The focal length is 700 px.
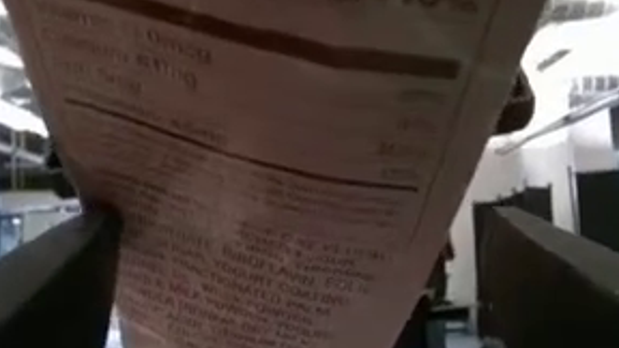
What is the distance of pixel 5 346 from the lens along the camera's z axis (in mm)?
66

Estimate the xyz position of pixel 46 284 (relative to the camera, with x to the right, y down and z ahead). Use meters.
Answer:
(-0.030, 0.012, 0.077)

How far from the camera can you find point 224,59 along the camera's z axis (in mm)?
81

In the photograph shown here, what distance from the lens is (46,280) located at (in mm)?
77

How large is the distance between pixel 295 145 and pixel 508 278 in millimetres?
38

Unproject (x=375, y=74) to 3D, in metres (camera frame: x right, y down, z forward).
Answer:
(0.007, -0.012, 0.080)

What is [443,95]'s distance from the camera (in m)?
0.082

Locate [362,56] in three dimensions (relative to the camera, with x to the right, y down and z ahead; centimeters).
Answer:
(0.6, -1.3, 7.9)

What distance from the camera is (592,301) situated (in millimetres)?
84

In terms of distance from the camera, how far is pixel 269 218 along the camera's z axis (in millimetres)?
102

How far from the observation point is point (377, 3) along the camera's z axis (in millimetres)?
73

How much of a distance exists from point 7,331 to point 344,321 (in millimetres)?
63

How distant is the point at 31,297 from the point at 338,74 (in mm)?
42

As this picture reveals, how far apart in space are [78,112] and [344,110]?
3.6cm

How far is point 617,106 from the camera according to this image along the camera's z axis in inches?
189.43

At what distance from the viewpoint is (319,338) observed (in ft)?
0.399
